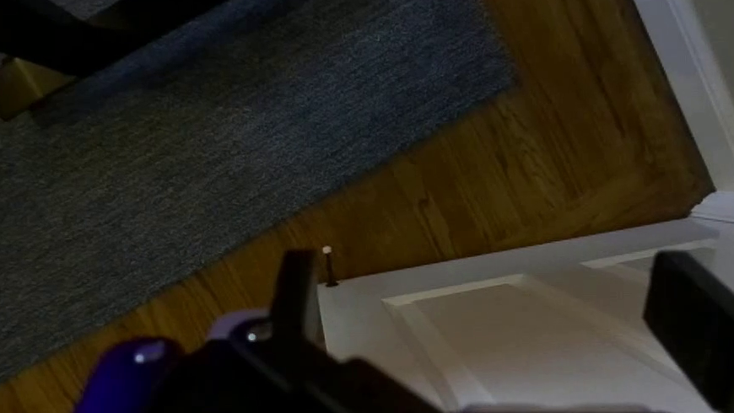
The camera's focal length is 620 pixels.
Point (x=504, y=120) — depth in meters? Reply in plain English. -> From the lens, point (x=504, y=120) is about 1.28 meters away.
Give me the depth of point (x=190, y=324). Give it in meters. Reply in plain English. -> The image puts point (x=190, y=324) at a depth of 1.23 meters.
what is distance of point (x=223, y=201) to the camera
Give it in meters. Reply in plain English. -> The z-distance from the camera to point (x=223, y=201) is 1.21 meters.
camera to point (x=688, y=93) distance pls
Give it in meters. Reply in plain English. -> The depth at point (x=688, y=93) is 1.30 meters.
